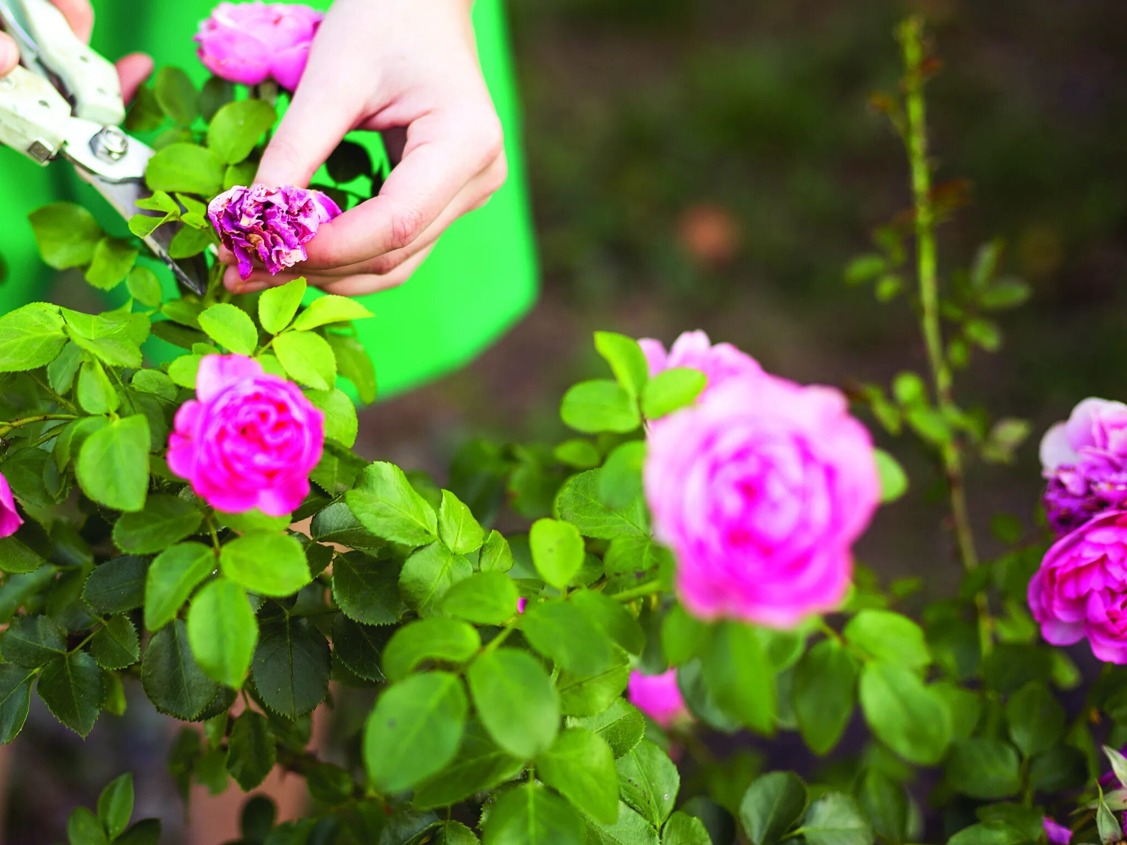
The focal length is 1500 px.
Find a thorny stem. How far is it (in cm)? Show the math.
Location: (929, 299)
Edge pixels: (904, 22), (983, 651)
Apparent span = √((983 − 904)² + (651 − 22)²) = 634 px
True span ≈ 25.8 cm
Distance = focal length × true span / apparent span = 1500 × 25.8 / 634 = 61.0 cm
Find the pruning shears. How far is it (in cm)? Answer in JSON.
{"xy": [43, 37], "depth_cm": 55.3}
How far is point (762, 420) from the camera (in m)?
0.342
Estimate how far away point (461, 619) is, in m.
0.403
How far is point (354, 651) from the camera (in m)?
0.455
